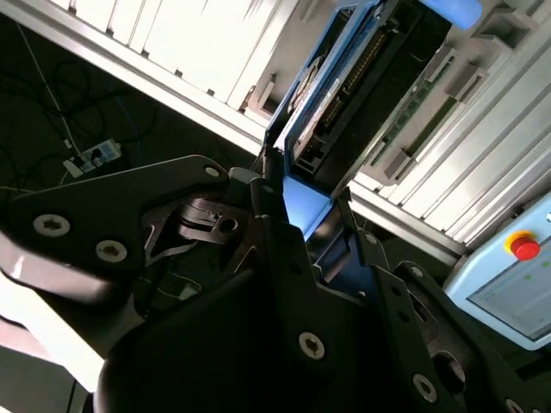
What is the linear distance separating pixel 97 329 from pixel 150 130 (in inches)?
50.89

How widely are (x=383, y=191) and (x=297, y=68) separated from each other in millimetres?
190

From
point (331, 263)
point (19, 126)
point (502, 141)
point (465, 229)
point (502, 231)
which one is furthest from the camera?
point (19, 126)

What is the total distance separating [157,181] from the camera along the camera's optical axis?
93 mm

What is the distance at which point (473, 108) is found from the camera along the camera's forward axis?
38.6 cm

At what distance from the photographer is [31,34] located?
3.623 feet

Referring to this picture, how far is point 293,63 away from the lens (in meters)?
0.362

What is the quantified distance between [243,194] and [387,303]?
56mm

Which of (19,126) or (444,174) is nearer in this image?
(444,174)

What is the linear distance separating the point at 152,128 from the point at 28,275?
4.210 feet

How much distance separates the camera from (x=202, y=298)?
73mm

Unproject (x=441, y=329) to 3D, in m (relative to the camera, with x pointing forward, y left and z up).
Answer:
(0.101, -0.050, -0.037)

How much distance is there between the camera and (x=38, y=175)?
1.339 metres

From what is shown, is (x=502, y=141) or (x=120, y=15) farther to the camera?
(x=502, y=141)

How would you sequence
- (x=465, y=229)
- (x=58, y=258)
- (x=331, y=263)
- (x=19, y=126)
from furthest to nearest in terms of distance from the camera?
(x=19, y=126) > (x=465, y=229) > (x=331, y=263) > (x=58, y=258)

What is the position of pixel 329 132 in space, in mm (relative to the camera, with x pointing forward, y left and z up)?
(129, -21, 27)

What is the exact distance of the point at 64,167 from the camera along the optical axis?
4.334ft

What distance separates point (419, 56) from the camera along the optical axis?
0.116 m

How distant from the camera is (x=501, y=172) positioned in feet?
1.391

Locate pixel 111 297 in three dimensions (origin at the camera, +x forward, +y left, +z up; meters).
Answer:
(0.065, 0.031, -0.018)

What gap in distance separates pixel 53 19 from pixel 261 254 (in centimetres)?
40.6

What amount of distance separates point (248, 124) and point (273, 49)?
0.285ft

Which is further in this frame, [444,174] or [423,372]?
[444,174]
